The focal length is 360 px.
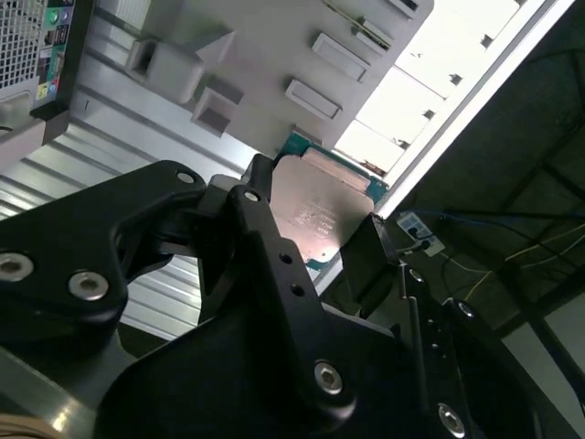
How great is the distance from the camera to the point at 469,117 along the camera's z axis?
0.37 metres

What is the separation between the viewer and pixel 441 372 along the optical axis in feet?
0.25

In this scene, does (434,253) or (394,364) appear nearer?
(394,364)

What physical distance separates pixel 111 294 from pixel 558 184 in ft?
5.13

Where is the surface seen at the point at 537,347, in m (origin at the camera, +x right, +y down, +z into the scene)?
(1.063, 0.564, 1.547)

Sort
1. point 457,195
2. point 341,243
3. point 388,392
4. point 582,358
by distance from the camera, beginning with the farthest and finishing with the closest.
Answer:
point 457,195 → point 582,358 → point 341,243 → point 388,392

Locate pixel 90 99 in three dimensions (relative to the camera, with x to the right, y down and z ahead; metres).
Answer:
(-0.212, -0.125, 0.379)

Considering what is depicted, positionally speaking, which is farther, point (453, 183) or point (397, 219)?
point (397, 219)

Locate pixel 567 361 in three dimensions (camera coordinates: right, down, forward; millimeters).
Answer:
(804, 420, 1042)

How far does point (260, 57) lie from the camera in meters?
0.34

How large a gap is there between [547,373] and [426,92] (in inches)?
64.15

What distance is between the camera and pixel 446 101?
36.5cm

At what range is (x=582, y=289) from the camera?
1110 millimetres

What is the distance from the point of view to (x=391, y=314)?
10.4 centimetres

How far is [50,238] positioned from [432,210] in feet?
4.64

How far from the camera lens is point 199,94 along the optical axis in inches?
14.47

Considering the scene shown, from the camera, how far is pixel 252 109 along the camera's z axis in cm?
37.1

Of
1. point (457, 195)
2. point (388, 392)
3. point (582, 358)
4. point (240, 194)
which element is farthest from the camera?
point (457, 195)

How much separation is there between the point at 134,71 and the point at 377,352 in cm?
32.9

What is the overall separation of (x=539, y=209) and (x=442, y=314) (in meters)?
1.51

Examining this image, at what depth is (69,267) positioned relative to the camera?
0.06m

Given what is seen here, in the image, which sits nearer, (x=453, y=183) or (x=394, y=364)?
(x=394, y=364)

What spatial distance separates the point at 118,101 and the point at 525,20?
1.316 ft
